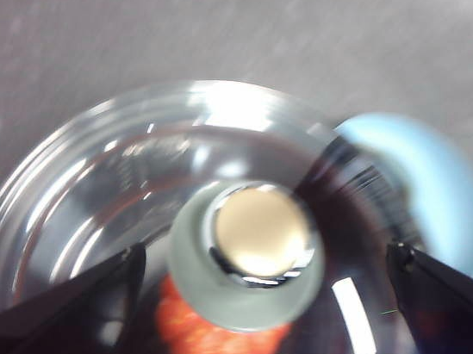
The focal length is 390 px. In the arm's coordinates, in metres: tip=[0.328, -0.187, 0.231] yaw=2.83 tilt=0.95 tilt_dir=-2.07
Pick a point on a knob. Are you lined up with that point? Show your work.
Knob: at (248, 255)
Spot straight below the gripper: (254, 272)
Offset right in the picture ≈ -0.003 m
Offset up in the picture ≈ 0.006 m
Picture right, in the arm's axes = (cos(yaw), sin(yaw)) = (cos(2.83), sin(2.83)) = (-0.952, 0.307)
Picture up, in the arm's axes = (-sin(yaw), cos(yaw)) = (-0.307, -0.952)
Move = offset right × picture right + offset up × picture up = -0.003 × (-0.952, 0.307) + 0.006 × (-0.307, -0.952) = (0.001, -0.007) m
Target = tip + move = (0.328, -0.187) + (0.001, -0.007) = (0.329, -0.194) m
Length of the move = √(0.001² + (-0.007)²) = 0.007 m
Lined up (within 0.02 m)? 0.007 < 0.02, so yes
